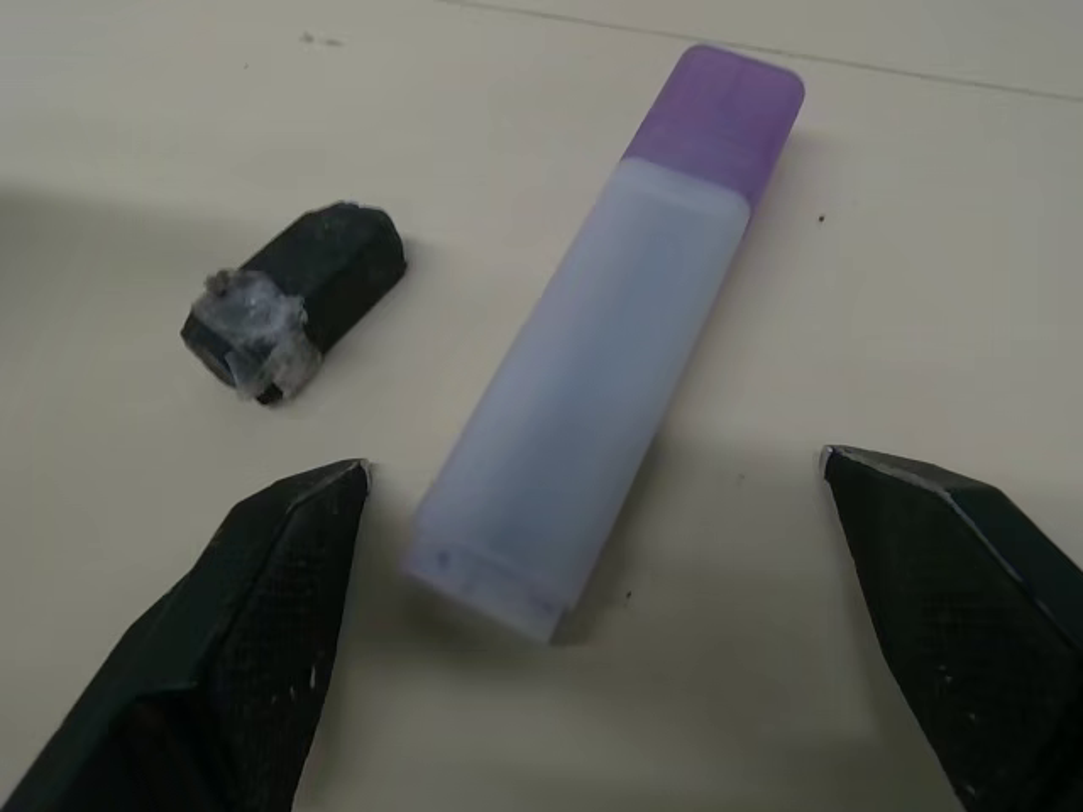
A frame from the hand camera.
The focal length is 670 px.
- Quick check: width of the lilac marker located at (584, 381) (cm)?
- Roughly 2.5 centimeters.
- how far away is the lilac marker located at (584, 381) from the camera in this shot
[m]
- Roughly 0.096 meters.
